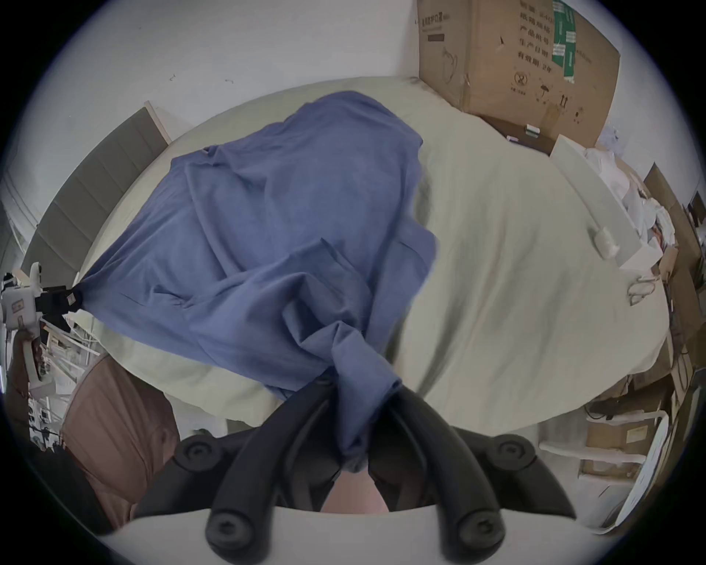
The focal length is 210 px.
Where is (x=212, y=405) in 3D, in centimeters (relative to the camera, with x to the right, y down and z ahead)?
(-12.0, 10.5, 13.2)

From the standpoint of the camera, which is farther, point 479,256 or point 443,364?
point 479,256

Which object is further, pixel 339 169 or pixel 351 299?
pixel 339 169

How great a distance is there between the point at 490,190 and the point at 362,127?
0.201 meters

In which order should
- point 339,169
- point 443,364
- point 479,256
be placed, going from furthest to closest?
point 339,169, point 479,256, point 443,364

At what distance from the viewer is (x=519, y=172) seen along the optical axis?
0.729 feet

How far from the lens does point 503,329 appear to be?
0.135 metres

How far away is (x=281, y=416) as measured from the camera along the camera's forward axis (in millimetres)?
63

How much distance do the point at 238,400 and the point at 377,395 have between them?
0.424 feet

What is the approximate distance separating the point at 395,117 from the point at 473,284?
292mm

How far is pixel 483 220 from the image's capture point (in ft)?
0.599

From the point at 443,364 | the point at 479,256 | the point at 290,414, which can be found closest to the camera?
the point at 290,414

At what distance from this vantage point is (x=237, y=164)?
0.874 feet

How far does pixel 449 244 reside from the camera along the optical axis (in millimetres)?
173

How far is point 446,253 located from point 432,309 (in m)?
0.054

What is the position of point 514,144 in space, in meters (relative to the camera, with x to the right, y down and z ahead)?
(0.320, -0.273, 0.269)

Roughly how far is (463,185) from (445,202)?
0.047m

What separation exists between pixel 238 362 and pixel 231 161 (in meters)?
0.325

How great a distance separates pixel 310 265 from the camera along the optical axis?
159 mm

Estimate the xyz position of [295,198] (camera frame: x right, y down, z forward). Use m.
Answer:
(-0.058, -0.086, 0.197)

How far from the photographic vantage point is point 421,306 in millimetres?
151

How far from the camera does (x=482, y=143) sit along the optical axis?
0.263m
